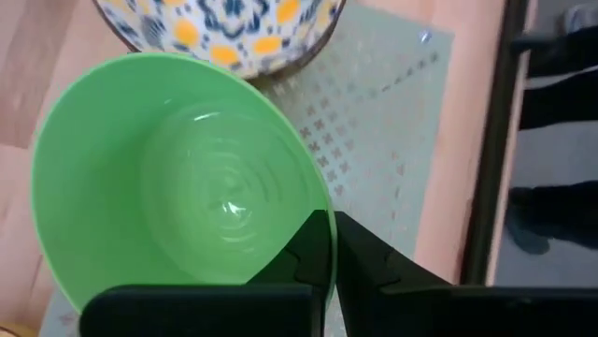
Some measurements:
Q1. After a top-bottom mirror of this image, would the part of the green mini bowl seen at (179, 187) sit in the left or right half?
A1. Left.

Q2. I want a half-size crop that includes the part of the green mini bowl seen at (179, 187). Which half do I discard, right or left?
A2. Right.

